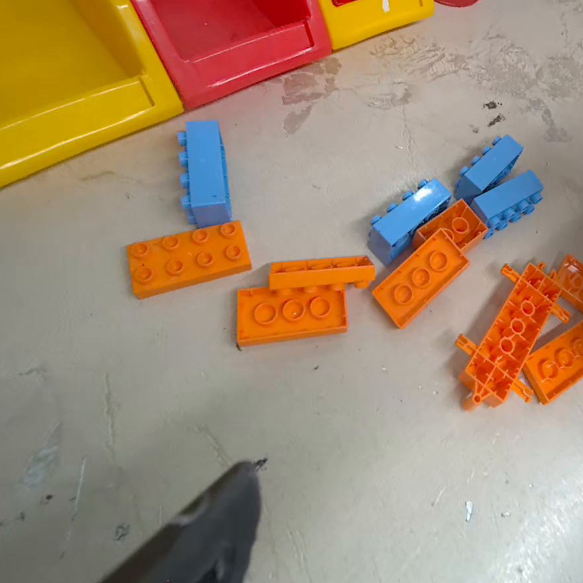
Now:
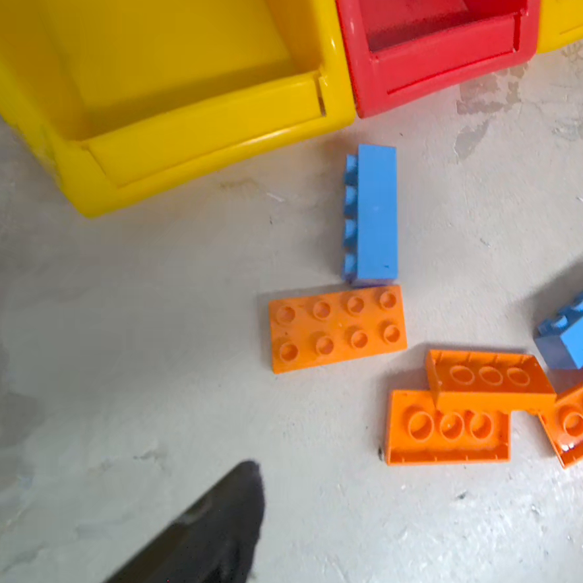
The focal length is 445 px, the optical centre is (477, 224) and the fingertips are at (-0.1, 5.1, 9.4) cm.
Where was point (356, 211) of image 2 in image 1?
[188, 166]
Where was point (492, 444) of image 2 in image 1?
[332, 320]
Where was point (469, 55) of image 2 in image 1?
[272, 53]
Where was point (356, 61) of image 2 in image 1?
[171, 63]
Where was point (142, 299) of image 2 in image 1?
[21, 263]
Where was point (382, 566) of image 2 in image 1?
[248, 428]
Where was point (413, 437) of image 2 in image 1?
[262, 325]
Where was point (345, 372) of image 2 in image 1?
[201, 291]
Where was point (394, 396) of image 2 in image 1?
[239, 295]
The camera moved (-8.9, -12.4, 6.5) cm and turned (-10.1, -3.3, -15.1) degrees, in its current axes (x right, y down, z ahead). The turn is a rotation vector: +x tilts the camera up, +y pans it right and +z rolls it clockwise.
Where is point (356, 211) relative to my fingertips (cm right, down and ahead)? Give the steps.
In image 1: (188, 166)
Lens distortion: small
With the camera's turn undone = (188, 166) rotated by (10.1, 3.3, 15.1) degrees = (244, 15)
Shift in y = 15 - 211 = -196 px
Pixels from centre = 15 - 224 = -209 px
Depth = (focal length * move down - pixels from centre * move ahead) / shift = (445 * (-12.4) - (-209) * 6.5) / (-196) = (-5518 - (-1358.5)) / (-196) = -4159.5 / (-196) = 21.2 cm
Right of the camera = (x - centre x) * depth / focal length = (356 - 477) * 21.2 / 445 = -5.8 cm
Down from the camera = (y - centre y) * depth / focal length = (211 - 224) * 21.2 / 445 = -0.6 cm
From the fingertips = (right, down, depth) - fingertips = (-5.8, -0.6, 21.2) - (-0.1, 5.1, 9.4) = (-5.7, -5.7, 11.8) cm
Would closing now pinch that exact spot? no
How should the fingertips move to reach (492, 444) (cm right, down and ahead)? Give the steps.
In image 1: (332, 320)
Lens distortion: small
With the camera's turn undone = (332, 320) rotated by (10.1, 3.3, 15.1) degrees = (352, 204)
Shift in y = 204 - 444 = -240 px
Pixels from centre = 204 - 224 = -20 px
Depth = (focal length * move down - pixels from centre * move ahead) / shift = (445 * (-12.4) - (-20) * 6.5) / (-240) = (-5518 - (-130)) / (-240) = -5388 / (-240) = 22.4 cm
Right of the camera: about 0.8 cm
Down from the camera: about 10.4 cm
From the fingertips = (right, down, depth) - fingertips = (0.8, 10.4, 22.4) - (-0.1, 5.1, 9.4) = (0.9, 5.3, 13.0) cm
Would closing now pinch that exact spot? no
